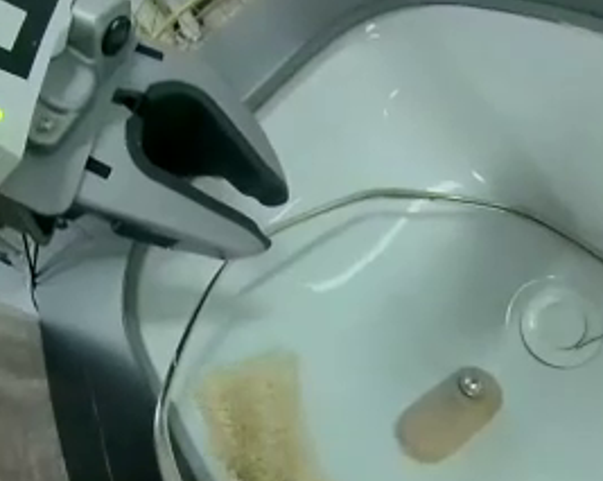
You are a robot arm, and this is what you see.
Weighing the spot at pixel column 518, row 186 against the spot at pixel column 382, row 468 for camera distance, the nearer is the spot at pixel column 382, row 468.
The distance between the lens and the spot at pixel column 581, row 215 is 9.0 in.
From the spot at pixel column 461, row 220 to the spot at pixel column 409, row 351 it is 4.6 in.
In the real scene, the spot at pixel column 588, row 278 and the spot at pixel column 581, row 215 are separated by 1.9 in, point to point.
